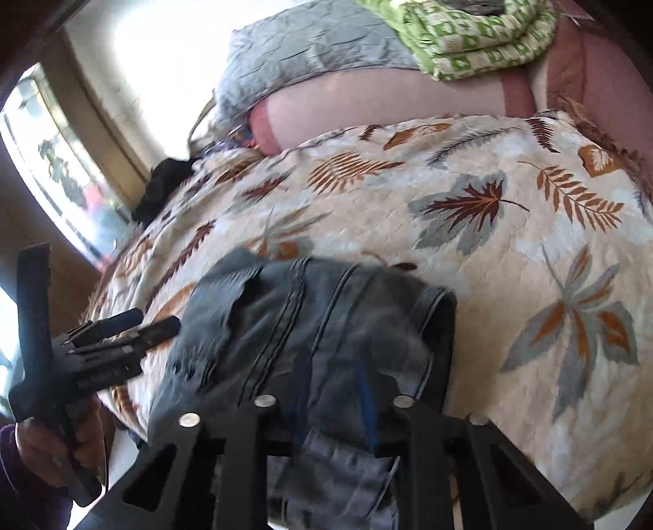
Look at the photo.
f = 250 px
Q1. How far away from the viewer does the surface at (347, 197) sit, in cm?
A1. about 33.7 centimetres

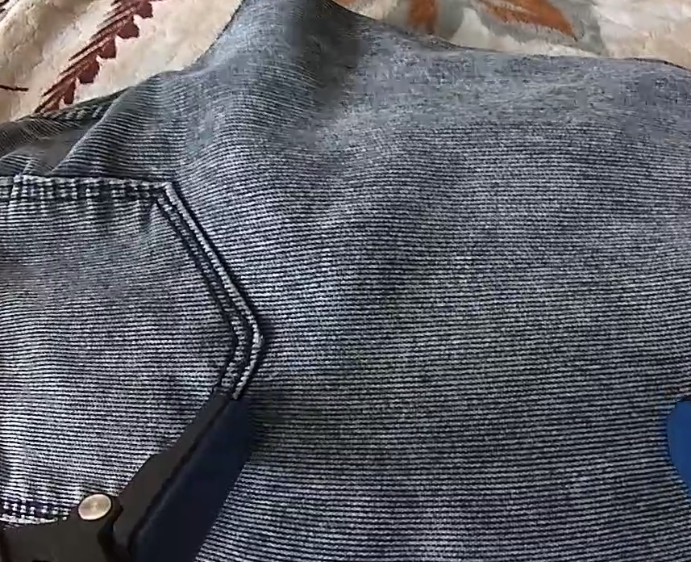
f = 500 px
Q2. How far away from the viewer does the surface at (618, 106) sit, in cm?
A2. about 12.3 centimetres

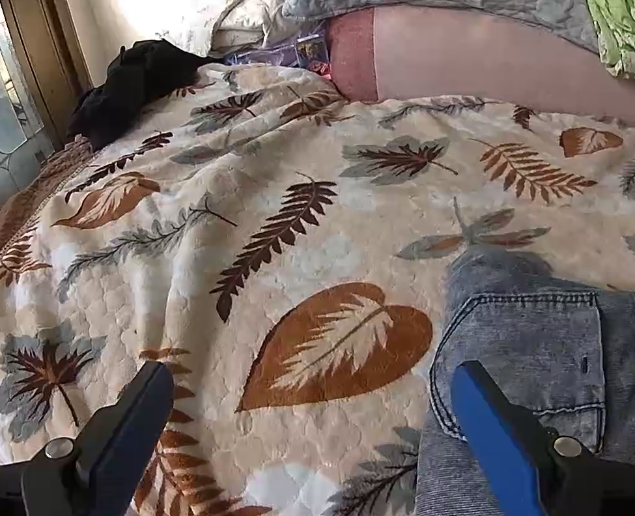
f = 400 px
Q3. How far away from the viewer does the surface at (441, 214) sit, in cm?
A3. about 42.5 centimetres

